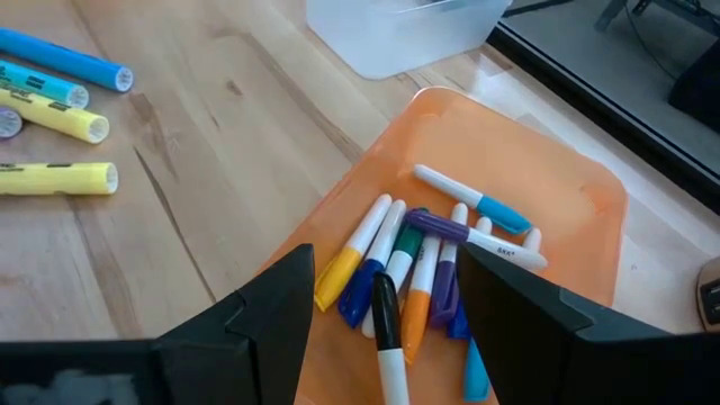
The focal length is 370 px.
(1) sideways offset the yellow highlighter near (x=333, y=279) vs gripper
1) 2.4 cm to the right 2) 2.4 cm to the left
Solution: 2) 2.4 cm to the left
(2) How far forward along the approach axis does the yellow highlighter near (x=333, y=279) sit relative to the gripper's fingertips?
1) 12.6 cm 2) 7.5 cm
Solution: 2) 7.5 cm
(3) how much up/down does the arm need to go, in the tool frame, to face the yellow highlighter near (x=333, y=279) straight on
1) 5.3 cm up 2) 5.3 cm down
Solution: 2) 5.3 cm down
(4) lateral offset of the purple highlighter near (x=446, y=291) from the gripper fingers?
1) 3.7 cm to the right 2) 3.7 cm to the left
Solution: 1) 3.7 cm to the right
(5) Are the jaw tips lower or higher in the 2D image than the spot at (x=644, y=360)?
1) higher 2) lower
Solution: 1) higher
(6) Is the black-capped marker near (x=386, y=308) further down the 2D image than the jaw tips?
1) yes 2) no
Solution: 1) yes
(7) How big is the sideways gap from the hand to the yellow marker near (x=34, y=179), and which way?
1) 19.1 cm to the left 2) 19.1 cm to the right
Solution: 1) 19.1 cm to the left
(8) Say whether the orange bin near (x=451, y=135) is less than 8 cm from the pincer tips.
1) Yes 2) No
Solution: 2) No
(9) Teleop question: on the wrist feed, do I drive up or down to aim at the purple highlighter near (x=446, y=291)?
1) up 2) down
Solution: 2) down
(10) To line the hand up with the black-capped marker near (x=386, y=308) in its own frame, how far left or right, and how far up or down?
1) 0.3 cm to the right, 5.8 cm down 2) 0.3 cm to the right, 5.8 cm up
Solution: 1) 0.3 cm to the right, 5.8 cm down
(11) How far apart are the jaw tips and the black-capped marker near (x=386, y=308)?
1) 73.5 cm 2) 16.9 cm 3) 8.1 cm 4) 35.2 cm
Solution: 3) 8.1 cm
